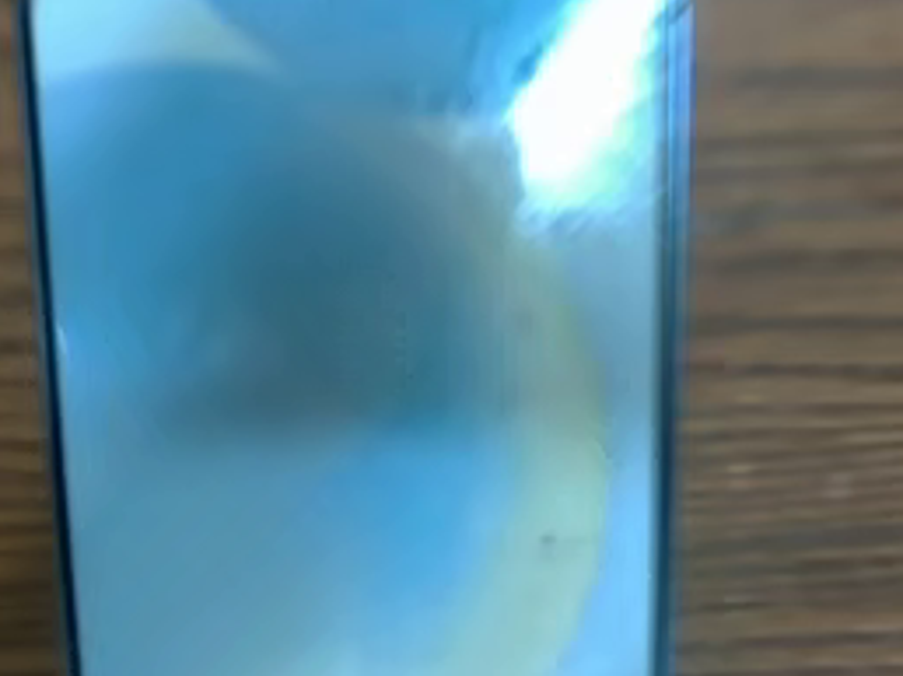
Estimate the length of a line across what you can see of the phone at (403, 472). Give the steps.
Real size ~ 7.7 cm
Endpoints: (54, 472), (677, 472)
Apparent size = 677 - 54 = 623 px
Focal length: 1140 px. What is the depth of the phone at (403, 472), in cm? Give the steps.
Depth = focal length * real size / apparent size = 1140 * 7.7 / 623 = 14.1 cm
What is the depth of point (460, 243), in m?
0.133
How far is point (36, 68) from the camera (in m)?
0.132
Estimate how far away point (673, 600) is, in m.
0.147
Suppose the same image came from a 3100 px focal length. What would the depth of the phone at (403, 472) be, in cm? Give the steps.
Depth = focal length * real size / apparent size = 3100 * 7.7 / 623 = 38.3 cm
